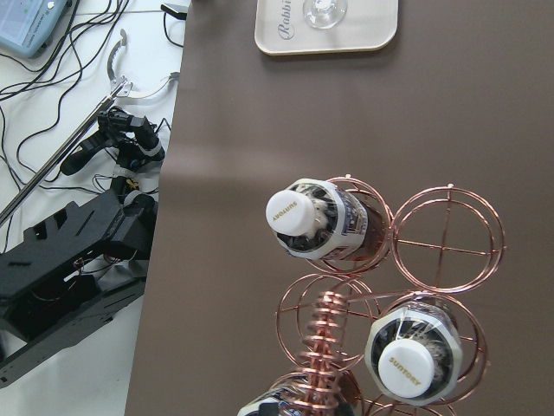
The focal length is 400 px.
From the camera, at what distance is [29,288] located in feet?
2.016

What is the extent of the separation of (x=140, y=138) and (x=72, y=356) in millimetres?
447

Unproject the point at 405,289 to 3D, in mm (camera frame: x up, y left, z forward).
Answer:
(-109, -177, 557)

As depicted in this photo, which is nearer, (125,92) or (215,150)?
(215,150)

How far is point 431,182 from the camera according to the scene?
565 millimetres

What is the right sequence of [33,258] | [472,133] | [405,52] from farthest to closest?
[33,258], [405,52], [472,133]

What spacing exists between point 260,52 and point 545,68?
414 millimetres

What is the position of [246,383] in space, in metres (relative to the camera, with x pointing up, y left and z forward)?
(-0.255, 0.046, 0.594)

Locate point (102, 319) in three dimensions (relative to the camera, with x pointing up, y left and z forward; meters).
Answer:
(-0.195, 0.312, 0.719)

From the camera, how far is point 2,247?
847 mm

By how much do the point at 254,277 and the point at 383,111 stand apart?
314mm

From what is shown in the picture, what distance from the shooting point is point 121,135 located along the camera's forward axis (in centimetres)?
73.1

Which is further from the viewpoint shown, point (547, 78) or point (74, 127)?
point (74, 127)

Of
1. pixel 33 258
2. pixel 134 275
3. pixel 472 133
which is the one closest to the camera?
pixel 472 133

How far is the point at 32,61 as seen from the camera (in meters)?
0.908

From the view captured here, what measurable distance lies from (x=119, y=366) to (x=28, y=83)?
2.141 ft

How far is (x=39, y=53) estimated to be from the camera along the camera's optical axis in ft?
2.972

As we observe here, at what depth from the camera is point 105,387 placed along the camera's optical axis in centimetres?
75.6

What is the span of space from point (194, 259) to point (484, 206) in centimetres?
43.0

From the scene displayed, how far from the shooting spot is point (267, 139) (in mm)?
633

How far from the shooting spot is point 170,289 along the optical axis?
64.2cm

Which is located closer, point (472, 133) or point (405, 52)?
point (472, 133)

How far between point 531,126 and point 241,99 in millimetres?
420
